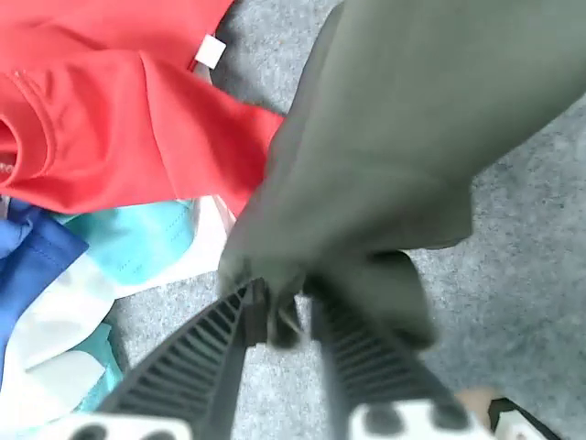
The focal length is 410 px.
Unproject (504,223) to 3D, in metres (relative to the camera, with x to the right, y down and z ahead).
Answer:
(0.117, 0.001, 0.228)

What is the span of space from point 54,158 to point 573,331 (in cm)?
27.1

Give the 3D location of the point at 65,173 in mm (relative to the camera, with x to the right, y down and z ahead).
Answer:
(-99, -21, 183)

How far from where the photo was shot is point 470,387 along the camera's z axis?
23.6 centimetres

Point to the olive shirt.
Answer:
(403,137)

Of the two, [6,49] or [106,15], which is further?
[106,15]

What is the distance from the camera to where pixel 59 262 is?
0.19m

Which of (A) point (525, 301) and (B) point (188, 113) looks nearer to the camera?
(B) point (188, 113)

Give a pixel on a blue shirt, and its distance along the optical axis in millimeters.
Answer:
(27,252), 184 millimeters

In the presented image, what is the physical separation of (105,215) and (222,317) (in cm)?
13.5

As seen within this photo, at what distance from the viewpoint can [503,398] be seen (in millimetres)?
237

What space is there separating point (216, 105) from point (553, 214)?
0.617ft

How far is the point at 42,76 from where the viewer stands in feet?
0.54

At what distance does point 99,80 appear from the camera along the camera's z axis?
179 millimetres

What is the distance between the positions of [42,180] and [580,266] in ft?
0.89

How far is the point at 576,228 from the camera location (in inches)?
8.72

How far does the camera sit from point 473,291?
23.4cm

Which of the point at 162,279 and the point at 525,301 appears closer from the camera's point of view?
the point at 525,301

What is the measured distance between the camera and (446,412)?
7.8 cm
